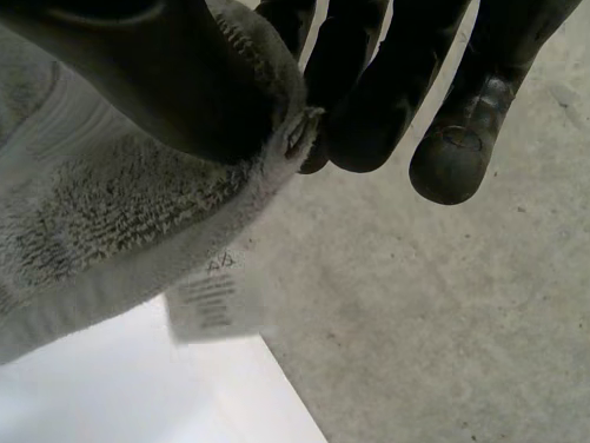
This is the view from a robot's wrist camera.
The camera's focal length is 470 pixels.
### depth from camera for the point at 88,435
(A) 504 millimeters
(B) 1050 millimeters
A

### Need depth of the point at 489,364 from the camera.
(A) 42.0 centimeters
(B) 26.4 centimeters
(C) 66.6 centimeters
C

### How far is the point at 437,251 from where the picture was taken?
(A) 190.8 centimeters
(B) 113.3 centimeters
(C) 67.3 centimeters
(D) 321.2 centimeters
C

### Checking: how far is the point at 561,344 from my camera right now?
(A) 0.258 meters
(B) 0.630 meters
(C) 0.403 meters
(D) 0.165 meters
B

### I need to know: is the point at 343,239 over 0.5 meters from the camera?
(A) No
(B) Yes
B

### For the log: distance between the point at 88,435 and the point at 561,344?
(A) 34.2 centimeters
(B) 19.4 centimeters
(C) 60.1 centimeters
C

